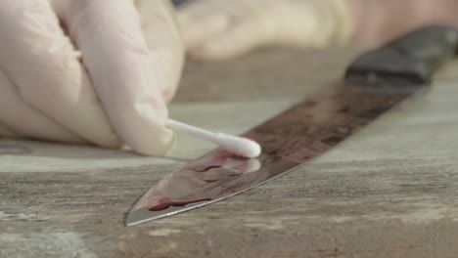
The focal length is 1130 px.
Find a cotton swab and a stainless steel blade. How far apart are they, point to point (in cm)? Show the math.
Cotton swab: at (221, 140), depth ≈ 39.3 cm
Stainless steel blade: at (276, 150), depth ≈ 39.5 cm
Difference across the image ≈ 1.9 cm
Depth difference = 39.5 - 39.3 = 0.2 cm
Distance = sqrt(difference across the image^2 + depth difference^2) = sqrt(1.9^2 + 0.2^2) = 1.9 cm
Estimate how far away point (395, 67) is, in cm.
49.1
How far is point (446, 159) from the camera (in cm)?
38.6
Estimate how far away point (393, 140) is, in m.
0.41
